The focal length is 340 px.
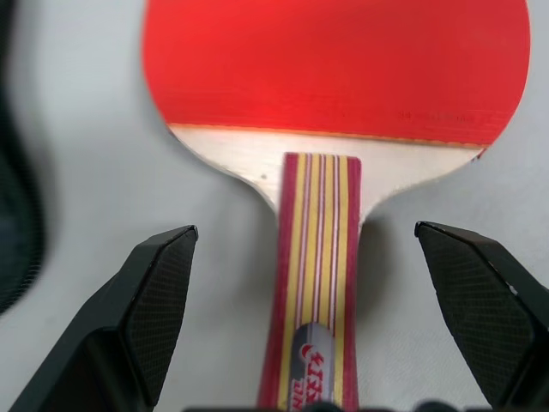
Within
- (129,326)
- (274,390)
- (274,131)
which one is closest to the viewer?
(129,326)

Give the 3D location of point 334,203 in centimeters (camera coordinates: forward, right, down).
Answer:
(10.5, 2.0, -0.1)

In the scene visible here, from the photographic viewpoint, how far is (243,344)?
0.114 m

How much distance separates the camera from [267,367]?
8.8 cm

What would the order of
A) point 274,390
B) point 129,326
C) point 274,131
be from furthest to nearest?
1. point 274,131
2. point 274,390
3. point 129,326

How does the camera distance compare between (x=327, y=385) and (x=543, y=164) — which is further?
(x=543, y=164)

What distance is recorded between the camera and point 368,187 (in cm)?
10.7

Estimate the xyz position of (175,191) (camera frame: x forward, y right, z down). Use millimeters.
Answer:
(136, -38, -6)

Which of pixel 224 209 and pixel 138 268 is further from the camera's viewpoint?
pixel 224 209

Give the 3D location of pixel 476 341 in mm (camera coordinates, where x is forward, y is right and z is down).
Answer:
(76, 47, 31)

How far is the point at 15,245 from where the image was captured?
12.4 centimetres

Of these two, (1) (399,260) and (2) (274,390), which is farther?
(1) (399,260)

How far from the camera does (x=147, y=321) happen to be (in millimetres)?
67

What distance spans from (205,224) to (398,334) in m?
0.079

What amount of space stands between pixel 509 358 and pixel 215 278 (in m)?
0.089

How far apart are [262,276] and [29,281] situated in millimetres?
87

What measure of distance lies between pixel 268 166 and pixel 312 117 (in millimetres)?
26

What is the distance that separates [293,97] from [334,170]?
0.123 ft

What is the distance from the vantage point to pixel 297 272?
3.90 inches

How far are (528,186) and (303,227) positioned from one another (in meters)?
0.098

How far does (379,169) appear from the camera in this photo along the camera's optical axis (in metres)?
0.110

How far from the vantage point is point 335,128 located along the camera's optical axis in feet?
0.390

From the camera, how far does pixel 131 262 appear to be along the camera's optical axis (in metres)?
0.073
